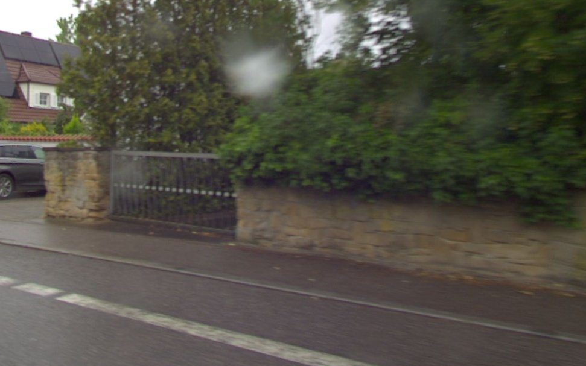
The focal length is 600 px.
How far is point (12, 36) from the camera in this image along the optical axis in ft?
134

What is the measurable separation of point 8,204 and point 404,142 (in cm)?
1025

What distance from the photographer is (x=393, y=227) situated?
7.14m

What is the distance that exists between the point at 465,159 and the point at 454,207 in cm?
66

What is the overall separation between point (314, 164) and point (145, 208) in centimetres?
481

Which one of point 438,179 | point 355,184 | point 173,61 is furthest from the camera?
point 173,61

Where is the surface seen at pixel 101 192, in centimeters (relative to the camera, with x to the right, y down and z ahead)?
(-325, 18, 991)

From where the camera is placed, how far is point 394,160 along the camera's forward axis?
6.65m

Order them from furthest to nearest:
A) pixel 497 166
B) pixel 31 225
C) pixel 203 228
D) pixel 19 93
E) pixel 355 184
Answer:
pixel 19 93 > pixel 31 225 > pixel 203 228 > pixel 355 184 > pixel 497 166

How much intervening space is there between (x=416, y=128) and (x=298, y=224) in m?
1.97

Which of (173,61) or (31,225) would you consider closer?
(31,225)

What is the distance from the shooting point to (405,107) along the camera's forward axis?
6.87 metres

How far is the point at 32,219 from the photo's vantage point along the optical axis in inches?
421

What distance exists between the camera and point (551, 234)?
638 centimetres

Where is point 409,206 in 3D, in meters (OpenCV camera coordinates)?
(1.24, 0.24, 7.02)

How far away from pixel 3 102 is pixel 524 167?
31.1 m

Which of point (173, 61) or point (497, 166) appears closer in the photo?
point (497, 166)

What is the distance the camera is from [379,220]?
285 inches

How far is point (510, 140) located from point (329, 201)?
7.10 ft

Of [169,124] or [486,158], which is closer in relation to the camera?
[486,158]

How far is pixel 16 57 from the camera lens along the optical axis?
4031 cm

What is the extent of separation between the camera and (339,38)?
352 inches

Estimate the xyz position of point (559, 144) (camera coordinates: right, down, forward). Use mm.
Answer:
(2338, -359, 5917)
